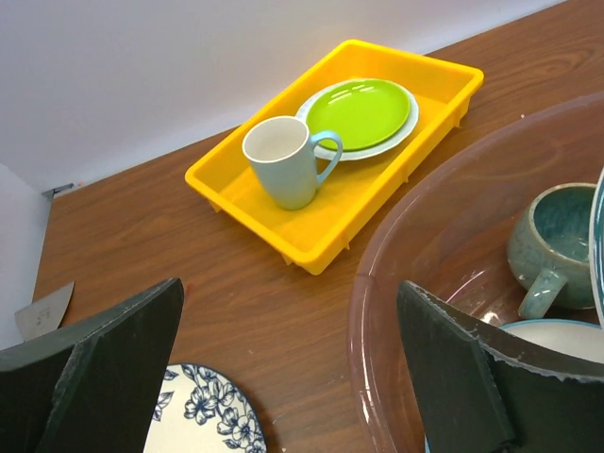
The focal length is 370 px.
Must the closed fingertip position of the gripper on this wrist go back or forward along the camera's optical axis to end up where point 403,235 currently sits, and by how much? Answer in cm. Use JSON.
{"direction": "forward", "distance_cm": 13.5}

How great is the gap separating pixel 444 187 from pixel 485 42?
48.9cm

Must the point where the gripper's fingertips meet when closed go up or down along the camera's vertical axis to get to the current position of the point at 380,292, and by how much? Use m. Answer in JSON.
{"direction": "down", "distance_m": 0.020}

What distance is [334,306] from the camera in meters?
0.414

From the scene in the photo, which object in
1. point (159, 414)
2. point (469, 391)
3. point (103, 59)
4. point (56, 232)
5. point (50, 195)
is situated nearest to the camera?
point (469, 391)

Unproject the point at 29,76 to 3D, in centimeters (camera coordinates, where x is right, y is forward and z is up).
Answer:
(-40.6, 53.1, 22.3)

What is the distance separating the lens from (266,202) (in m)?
0.523

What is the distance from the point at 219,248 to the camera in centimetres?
49.7

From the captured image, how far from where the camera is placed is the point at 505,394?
68 millimetres

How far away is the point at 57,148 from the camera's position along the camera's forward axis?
62.0 cm

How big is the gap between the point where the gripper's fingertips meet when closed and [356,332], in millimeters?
100

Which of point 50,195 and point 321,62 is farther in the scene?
point 50,195

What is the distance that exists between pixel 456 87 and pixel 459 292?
0.311m

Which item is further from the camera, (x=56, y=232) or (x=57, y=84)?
(x=56, y=232)

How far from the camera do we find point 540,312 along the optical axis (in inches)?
11.79

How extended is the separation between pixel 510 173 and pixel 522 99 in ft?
0.939

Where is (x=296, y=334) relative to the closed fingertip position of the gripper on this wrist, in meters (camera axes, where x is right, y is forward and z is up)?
(-0.004, 0.256, -0.091)

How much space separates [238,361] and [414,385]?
0.312 metres

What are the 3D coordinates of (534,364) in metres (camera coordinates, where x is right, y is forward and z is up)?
(0.043, 0.069, -0.026)

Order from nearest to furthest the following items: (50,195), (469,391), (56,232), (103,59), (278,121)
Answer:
1. (469,391)
2. (278,121)
3. (103,59)
4. (56,232)
5. (50,195)

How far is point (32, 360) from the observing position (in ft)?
0.236

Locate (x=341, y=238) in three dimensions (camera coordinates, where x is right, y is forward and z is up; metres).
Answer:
(0.037, 0.416, -0.010)

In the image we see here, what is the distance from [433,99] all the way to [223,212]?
14.41 inches

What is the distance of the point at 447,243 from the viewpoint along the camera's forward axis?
349 millimetres

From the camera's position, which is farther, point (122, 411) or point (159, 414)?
point (159, 414)

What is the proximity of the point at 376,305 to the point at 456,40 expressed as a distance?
61.8 centimetres

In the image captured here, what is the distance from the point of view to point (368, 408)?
8.12 inches
